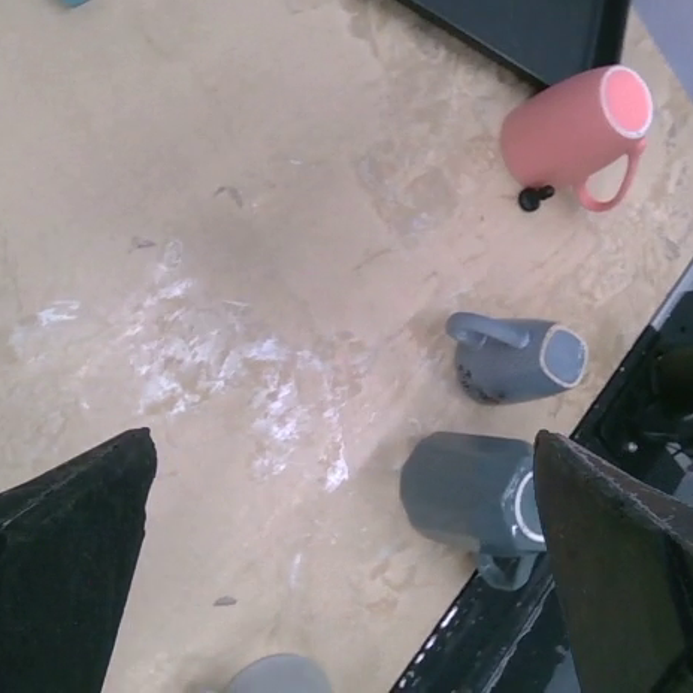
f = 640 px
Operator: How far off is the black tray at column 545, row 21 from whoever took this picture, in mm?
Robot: 594 mm.
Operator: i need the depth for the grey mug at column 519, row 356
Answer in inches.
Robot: 18.0 in or so.
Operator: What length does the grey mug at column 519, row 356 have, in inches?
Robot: Around 4.0 in long.
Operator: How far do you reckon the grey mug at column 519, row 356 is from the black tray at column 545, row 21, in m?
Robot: I'd say 0.342 m.
